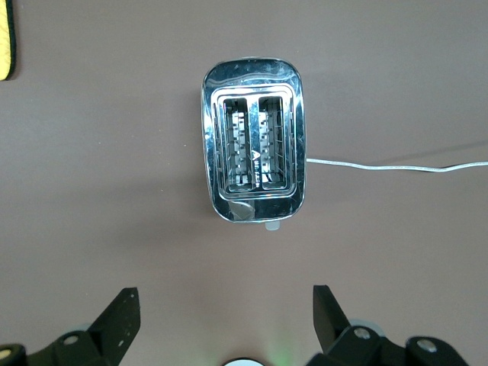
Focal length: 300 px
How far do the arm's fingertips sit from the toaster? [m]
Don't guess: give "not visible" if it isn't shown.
0.310 metres.
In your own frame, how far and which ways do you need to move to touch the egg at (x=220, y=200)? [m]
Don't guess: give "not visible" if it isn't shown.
not visible
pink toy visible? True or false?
false
